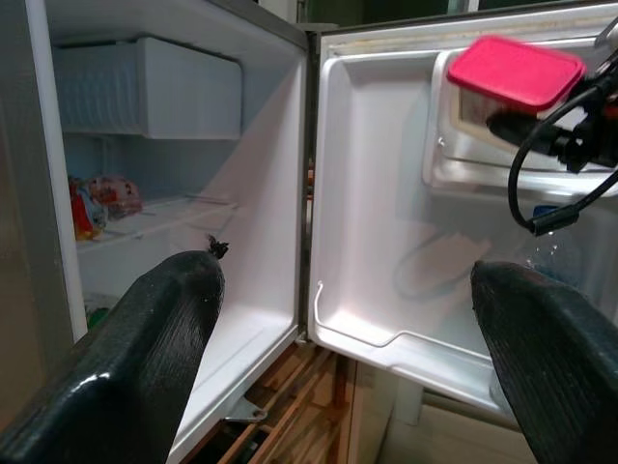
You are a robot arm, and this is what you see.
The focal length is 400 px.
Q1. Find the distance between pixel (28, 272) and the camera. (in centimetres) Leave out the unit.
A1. 23.7

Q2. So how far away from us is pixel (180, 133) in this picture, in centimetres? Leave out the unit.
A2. 46.3

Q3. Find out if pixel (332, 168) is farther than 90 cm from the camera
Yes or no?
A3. No.

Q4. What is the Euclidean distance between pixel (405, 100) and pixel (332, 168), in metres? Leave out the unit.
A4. 0.123

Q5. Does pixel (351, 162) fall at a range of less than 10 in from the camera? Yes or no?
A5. No.

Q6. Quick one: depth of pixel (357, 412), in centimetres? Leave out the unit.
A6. 75.9

